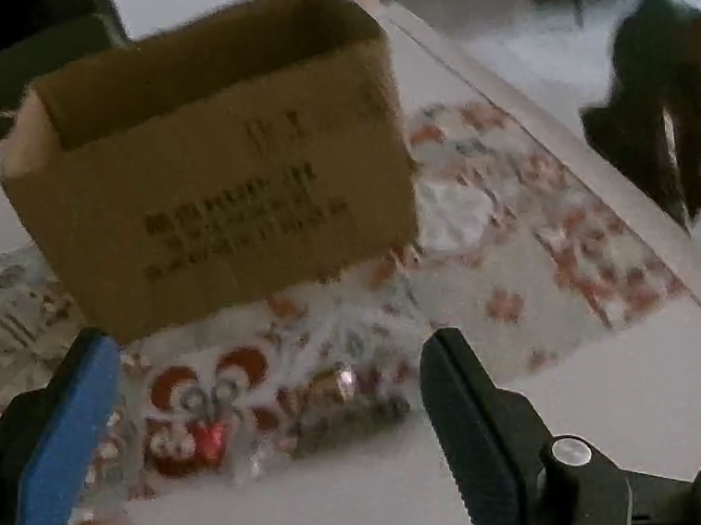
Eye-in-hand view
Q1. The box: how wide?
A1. around 0.223 m

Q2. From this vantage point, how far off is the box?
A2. around 0.309 m

